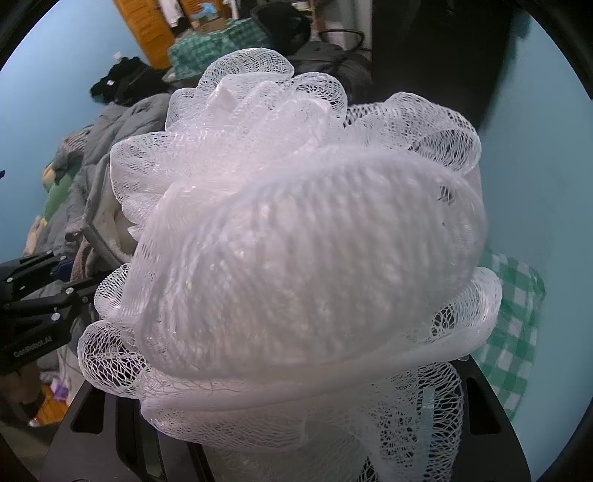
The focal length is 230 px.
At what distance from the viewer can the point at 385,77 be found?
770mm

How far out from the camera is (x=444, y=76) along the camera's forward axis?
1.713 ft

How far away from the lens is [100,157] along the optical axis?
77.7 cm

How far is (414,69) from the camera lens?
0.65 metres
